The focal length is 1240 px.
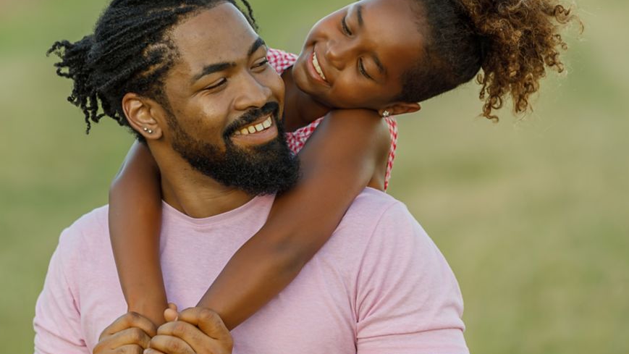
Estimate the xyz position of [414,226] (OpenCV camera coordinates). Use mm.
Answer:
(217, 108, 2686)

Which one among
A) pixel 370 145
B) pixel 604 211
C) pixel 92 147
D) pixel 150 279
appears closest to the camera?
pixel 150 279

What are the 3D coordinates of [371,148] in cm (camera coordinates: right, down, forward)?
(15, -7, 316)

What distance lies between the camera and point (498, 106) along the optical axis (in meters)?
3.38

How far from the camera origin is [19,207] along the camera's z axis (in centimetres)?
1034

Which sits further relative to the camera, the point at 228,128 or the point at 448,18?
the point at 448,18

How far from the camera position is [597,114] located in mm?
13204

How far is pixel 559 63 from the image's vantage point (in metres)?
3.33

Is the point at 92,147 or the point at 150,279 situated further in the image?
the point at 92,147

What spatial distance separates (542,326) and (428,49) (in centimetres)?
382

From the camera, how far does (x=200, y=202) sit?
290cm

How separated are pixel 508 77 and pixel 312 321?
106 centimetres

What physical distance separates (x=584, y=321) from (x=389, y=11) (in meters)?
3.87

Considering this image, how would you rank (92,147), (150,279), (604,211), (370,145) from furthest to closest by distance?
(92,147) > (604,211) > (370,145) > (150,279)

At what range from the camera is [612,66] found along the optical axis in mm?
15975

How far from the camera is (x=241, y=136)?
2.78 meters

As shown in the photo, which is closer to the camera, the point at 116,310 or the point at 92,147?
the point at 116,310

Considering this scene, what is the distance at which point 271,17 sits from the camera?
18757 mm

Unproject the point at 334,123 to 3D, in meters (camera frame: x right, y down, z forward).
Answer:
(0.05, -0.14, 3.27)

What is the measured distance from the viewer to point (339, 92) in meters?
3.50

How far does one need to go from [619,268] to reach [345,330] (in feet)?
18.0

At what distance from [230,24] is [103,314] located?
720 millimetres

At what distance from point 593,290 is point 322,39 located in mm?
4275
